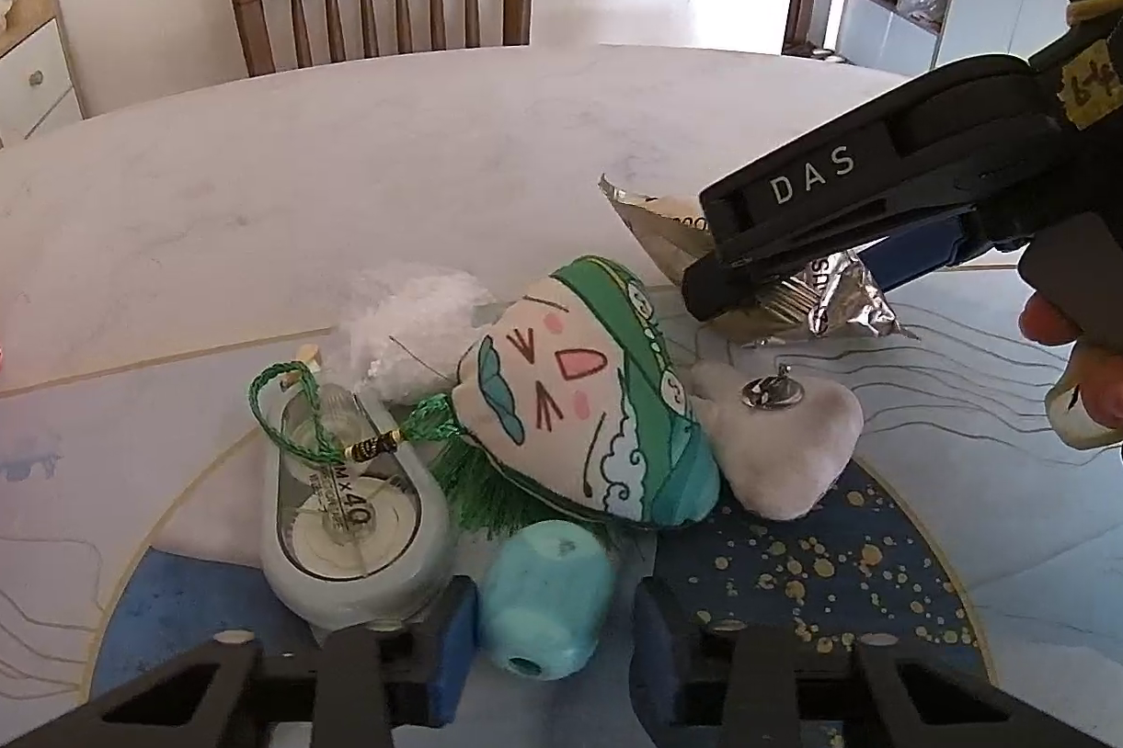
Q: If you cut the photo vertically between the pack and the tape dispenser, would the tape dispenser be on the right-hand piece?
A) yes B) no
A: B
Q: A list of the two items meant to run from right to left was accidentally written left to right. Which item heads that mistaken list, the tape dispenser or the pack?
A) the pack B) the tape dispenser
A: B
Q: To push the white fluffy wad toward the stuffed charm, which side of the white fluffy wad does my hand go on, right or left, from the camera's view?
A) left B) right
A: A
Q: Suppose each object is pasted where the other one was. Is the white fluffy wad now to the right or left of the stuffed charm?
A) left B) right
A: B
